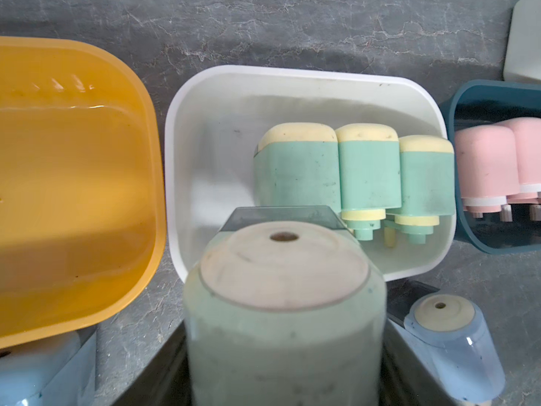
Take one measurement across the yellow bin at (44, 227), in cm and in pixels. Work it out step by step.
Physical size ≈ 16.3 cm
Opposite edges: (43, 39), (43, 337)
Size in pixels = 337 − 39 = 298 px
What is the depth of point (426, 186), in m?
0.20
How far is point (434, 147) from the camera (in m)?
0.20
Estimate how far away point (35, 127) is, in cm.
19.6
